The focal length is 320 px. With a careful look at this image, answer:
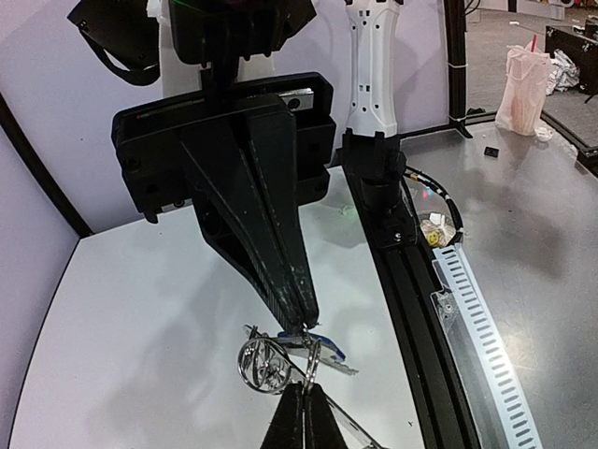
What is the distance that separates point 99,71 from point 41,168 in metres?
0.320

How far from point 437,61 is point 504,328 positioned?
0.519 m

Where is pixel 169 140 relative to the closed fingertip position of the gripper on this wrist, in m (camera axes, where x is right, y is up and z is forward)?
(-0.050, 0.087, 0.022)

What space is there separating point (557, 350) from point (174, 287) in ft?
1.912

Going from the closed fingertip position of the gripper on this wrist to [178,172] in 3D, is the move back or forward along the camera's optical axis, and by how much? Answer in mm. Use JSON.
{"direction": "forward", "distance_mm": 42}

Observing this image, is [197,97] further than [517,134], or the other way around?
[517,134]

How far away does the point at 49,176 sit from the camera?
659 millimetres

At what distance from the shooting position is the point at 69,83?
519 mm

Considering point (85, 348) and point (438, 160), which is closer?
point (85, 348)

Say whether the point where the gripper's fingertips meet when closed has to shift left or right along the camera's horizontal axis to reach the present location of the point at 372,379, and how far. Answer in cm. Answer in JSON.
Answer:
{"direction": "right", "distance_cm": 8.9}

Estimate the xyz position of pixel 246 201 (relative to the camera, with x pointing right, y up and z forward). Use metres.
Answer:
(-0.016, 0.008, 0.105)

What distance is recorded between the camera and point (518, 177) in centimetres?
48.9

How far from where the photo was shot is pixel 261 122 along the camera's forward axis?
0.115 meters

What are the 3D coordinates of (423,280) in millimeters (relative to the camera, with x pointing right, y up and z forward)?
(178, -75, 412)

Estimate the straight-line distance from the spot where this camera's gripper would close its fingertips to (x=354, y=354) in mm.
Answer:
301

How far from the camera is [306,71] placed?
1.896 feet

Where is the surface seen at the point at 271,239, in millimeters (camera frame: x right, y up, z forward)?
(-7, -5, 103)

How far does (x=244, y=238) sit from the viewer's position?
0.342 ft

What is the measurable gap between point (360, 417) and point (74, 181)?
808 millimetres

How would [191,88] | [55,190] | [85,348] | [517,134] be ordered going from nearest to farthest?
1. [191,88]
2. [85,348]
3. [517,134]
4. [55,190]

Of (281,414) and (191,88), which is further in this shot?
(191,88)

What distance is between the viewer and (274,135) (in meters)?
0.114

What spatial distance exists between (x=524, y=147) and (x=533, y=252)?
0.289m

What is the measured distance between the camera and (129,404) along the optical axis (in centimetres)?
37.5

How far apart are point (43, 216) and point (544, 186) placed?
43.50 inches

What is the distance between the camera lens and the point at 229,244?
0.139 m

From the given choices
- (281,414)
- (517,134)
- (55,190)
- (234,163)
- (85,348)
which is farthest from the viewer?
(55,190)
